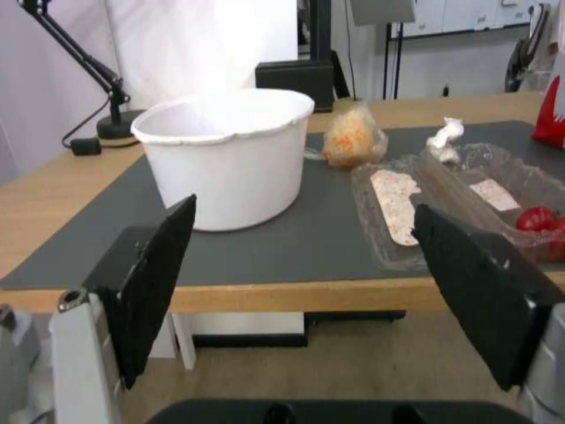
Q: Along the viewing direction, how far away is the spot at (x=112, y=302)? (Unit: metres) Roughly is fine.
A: around 0.07 metres
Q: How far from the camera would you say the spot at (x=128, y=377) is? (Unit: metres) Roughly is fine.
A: around 0.08 metres
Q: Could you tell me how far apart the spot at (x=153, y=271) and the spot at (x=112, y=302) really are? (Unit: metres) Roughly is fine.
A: around 0.02 metres
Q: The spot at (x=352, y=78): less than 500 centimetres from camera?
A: yes
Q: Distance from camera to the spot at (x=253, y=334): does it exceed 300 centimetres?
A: no
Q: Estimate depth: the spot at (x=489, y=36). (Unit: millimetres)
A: around 3030 millimetres
